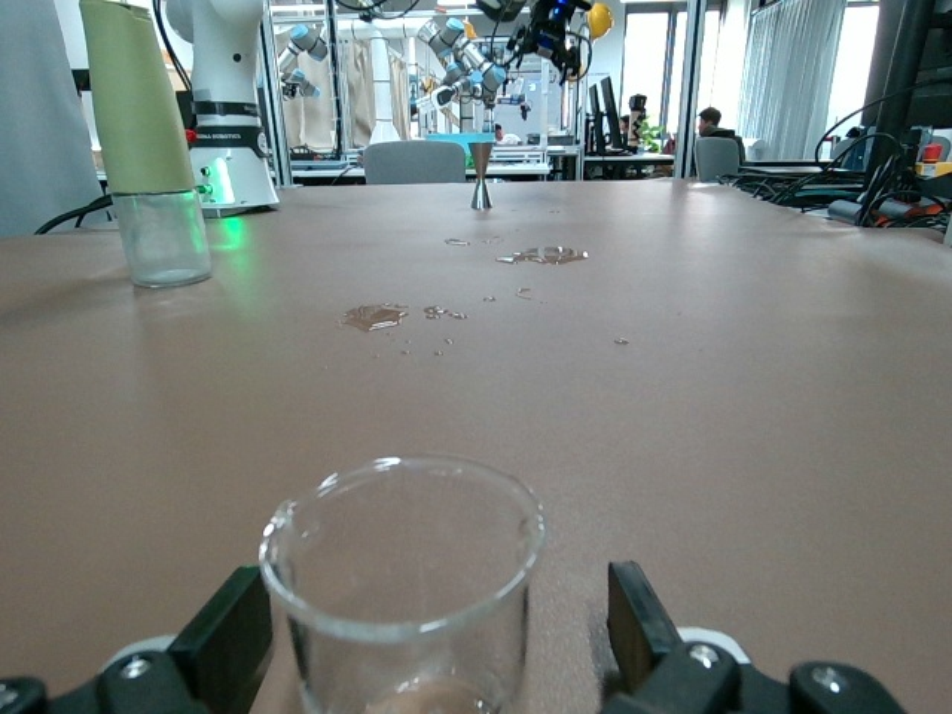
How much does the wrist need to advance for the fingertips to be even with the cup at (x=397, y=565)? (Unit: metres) Something like 0.012m.
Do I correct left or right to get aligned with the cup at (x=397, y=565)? Hmm, left.
